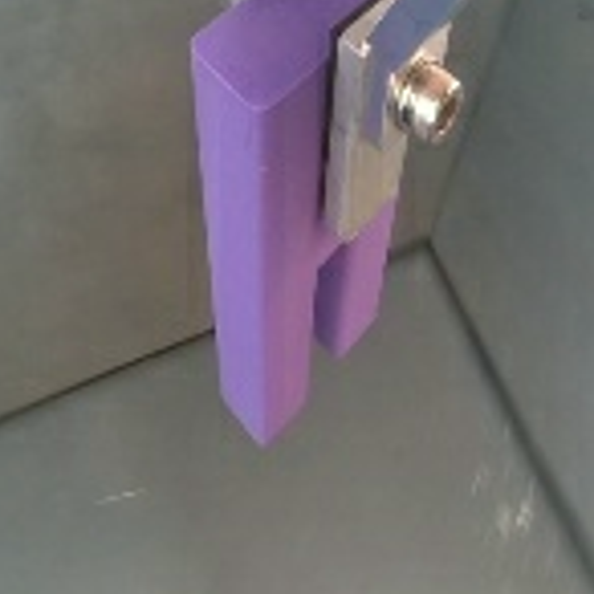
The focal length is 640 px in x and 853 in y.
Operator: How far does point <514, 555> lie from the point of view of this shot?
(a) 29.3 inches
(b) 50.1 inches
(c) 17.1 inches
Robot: (c) 17.1 inches
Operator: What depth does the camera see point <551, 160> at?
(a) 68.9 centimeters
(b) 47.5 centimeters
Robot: (b) 47.5 centimeters
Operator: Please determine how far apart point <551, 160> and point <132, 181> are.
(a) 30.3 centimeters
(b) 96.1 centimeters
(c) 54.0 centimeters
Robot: (a) 30.3 centimeters
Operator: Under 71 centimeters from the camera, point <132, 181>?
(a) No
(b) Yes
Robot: (b) Yes
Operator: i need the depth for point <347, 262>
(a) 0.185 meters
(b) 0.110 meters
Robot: (a) 0.185 meters
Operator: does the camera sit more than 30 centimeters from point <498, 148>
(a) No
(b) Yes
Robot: (b) Yes
